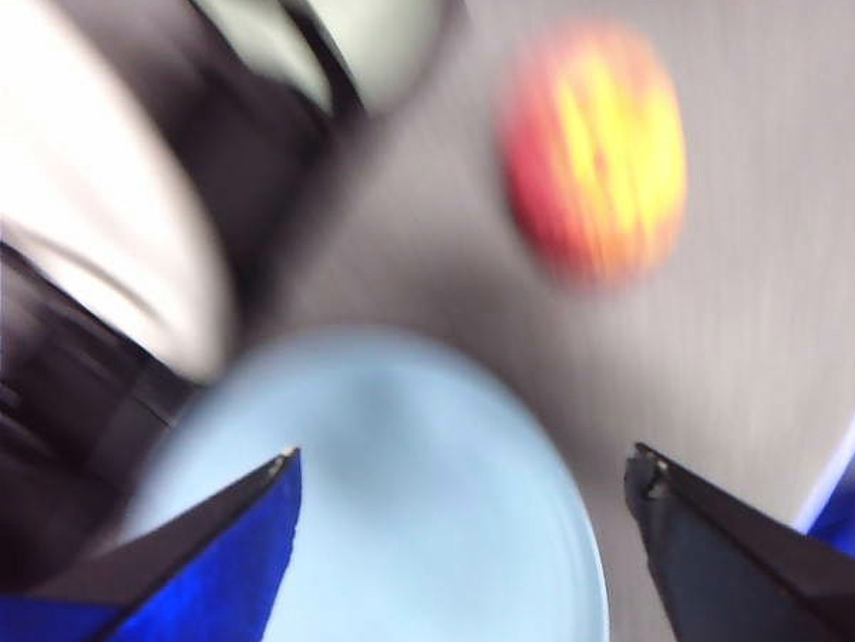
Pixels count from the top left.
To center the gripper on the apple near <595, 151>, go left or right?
right
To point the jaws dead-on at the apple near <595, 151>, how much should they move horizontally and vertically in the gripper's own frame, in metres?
right: 0.046, up: 0.053
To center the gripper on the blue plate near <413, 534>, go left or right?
left
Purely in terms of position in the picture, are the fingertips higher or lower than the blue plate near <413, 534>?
higher
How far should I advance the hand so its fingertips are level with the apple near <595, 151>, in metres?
0.126
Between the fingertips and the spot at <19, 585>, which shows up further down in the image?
the spot at <19, 585>
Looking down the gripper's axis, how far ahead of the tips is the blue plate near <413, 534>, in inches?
4.2
